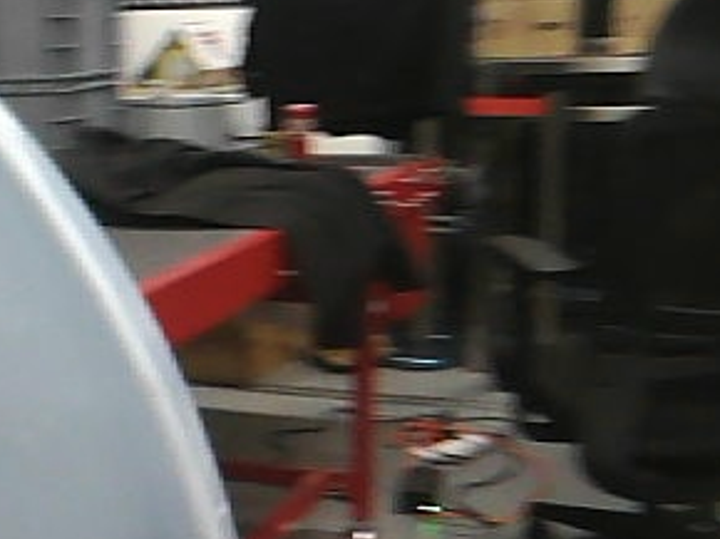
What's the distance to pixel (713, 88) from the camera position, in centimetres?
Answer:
About 192.3 centimetres
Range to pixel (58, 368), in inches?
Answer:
About 5.0 inches
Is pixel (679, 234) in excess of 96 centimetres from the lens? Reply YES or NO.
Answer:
YES
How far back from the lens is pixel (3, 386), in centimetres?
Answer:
About 13.0 centimetres
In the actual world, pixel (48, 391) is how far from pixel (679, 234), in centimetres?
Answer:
About 187.8 centimetres
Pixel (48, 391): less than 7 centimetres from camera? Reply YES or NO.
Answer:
NO
